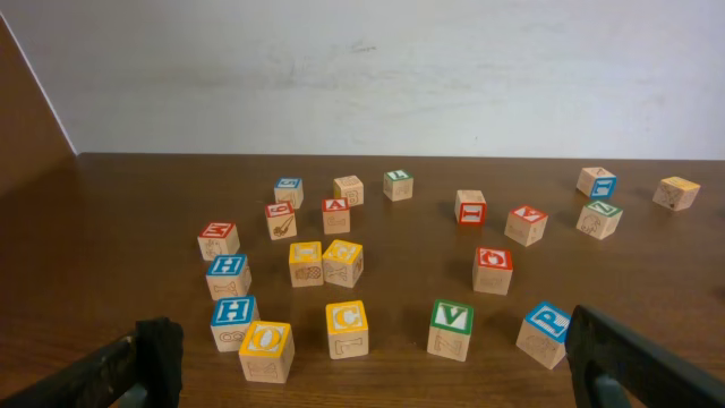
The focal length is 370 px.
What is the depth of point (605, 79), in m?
0.55
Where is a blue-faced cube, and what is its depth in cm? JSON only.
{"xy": [235, 311], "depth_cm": 28.7}
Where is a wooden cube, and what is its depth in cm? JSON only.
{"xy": [267, 346], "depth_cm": 25.9}
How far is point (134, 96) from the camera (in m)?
0.60
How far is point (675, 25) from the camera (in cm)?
50.9
